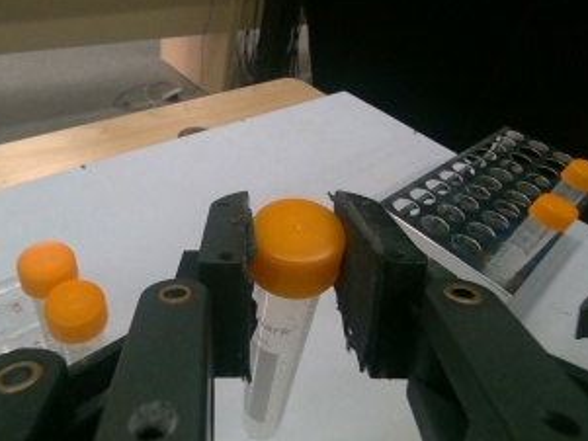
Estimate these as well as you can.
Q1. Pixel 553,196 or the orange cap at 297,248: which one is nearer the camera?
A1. The orange cap at 297,248.

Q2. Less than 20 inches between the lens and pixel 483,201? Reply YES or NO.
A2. YES.

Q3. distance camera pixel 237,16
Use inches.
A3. 67.4 inches.

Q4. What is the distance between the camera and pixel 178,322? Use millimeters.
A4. 63 millimeters.

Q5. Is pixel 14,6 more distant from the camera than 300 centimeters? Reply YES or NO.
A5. NO.

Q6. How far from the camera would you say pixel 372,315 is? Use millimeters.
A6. 82 millimeters.

